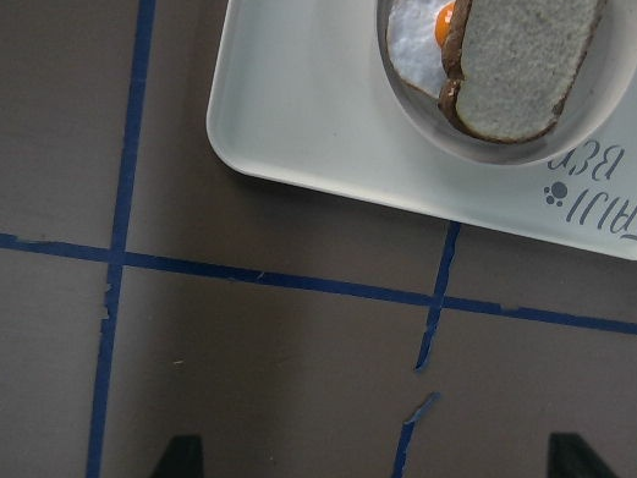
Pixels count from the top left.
**Question:** Please determine how far apart the spot at 423,231 and the spot at 318,98 are. [centimeters] Number only.
**Answer:** 13

**Question:** Is the gap between the camera and the spot at 318,98 smaller than 90 centimetres?
**Answer:** yes

**Question:** what is distance of the spot at 619,474 to the camera
[centimeters] Number only.
**Answer:** 52

**Question:** camera to the spot at 240,139 distance pls
[centimeters] Number only.
**Answer:** 42

